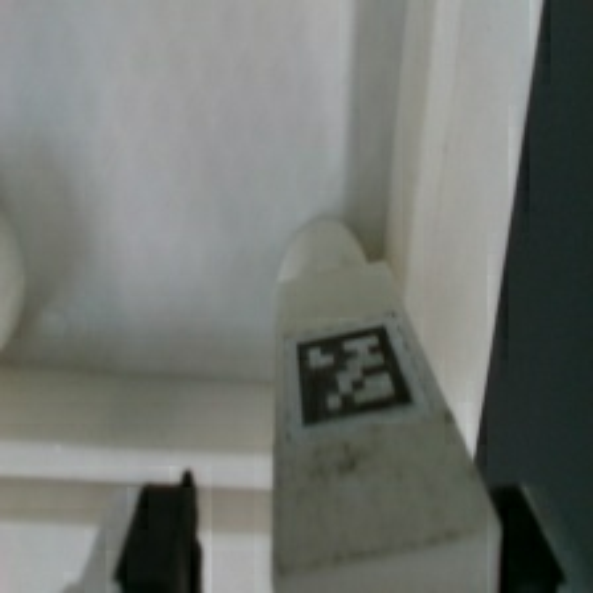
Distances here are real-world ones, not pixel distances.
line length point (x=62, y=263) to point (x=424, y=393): 11.6 centimetres
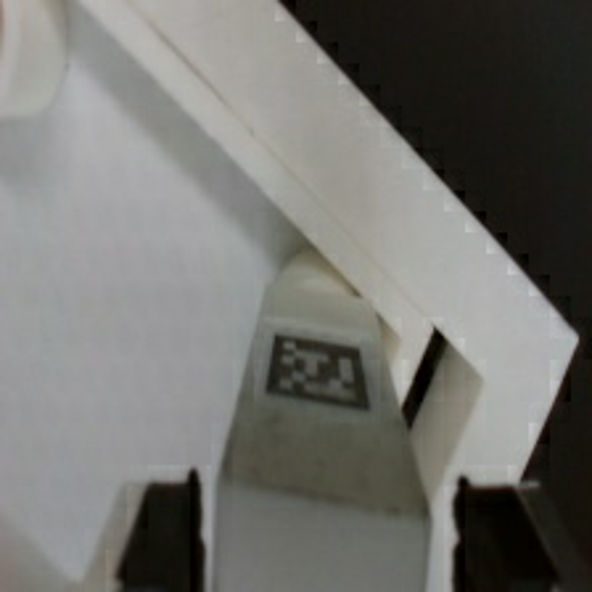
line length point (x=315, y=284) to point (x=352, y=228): 1.7 centimetres
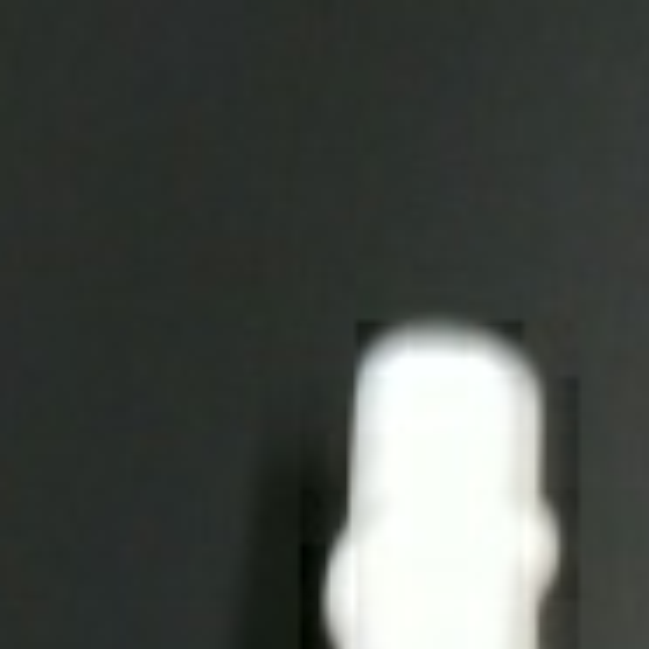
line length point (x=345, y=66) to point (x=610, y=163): 3.4 centimetres
